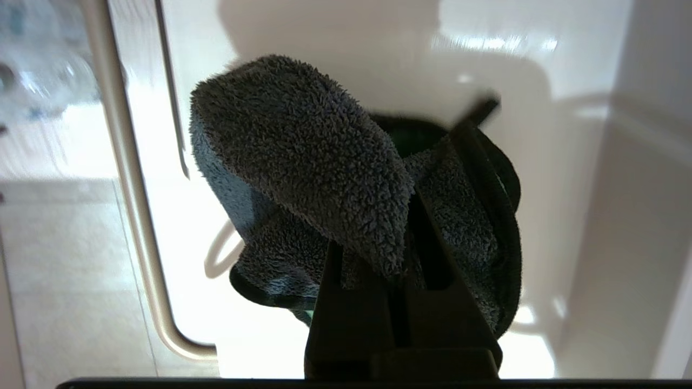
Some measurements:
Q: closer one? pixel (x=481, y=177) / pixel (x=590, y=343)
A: The closer one is pixel (x=481, y=177).
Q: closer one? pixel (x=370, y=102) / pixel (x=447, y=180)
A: The closer one is pixel (x=447, y=180).
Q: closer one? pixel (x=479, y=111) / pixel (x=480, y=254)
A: The closer one is pixel (x=480, y=254).
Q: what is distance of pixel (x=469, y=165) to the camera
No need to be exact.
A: I'd say 0.13 m.
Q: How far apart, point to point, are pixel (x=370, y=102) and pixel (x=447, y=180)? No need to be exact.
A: It's about 0.07 m.
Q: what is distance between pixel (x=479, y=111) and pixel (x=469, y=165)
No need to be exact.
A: Close to 0.06 m.
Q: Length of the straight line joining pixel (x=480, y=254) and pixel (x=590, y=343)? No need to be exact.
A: Looks like 0.13 m.
